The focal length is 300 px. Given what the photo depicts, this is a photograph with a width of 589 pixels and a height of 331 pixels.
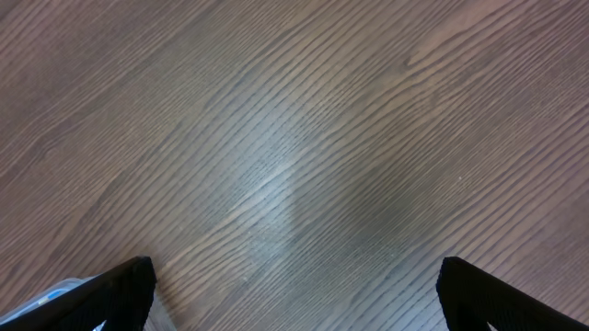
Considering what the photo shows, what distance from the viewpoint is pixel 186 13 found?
36.2 cm

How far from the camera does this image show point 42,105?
37.0 centimetres

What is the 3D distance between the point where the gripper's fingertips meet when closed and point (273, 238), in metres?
0.257

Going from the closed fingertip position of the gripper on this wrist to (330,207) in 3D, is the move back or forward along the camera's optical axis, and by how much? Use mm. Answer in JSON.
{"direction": "forward", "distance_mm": 248}

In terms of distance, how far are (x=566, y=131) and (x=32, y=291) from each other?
2.140 feet

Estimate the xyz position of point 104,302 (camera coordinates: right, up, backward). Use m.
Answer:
(-0.046, -0.034, -0.073)

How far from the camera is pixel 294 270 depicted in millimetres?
343

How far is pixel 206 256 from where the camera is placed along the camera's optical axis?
0.349m

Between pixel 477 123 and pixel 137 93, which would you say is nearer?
pixel 477 123

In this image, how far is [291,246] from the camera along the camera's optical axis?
0.344 m

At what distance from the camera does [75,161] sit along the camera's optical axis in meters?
0.364

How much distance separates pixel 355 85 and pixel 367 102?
24 mm

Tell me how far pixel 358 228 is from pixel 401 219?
5.0cm

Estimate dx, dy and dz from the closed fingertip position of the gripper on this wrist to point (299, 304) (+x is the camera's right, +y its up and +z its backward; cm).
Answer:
(0.9, -12.6, -24.6)

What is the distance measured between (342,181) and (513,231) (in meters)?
0.196

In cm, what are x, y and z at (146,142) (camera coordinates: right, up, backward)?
(-17.5, 2.6, -35.9)

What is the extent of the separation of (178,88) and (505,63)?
0.382 metres

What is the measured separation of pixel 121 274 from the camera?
0.080 meters

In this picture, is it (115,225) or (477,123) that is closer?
(477,123)

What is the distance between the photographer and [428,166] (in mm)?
338

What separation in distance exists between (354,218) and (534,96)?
0.245 m

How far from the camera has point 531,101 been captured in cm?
33.3

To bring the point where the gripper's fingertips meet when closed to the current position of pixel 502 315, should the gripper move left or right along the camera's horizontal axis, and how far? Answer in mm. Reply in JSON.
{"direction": "right", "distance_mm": 47}

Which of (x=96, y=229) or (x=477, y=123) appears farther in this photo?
(x=96, y=229)

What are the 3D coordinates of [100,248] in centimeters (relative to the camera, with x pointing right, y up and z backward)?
(-23.1, -10.2, -35.8)
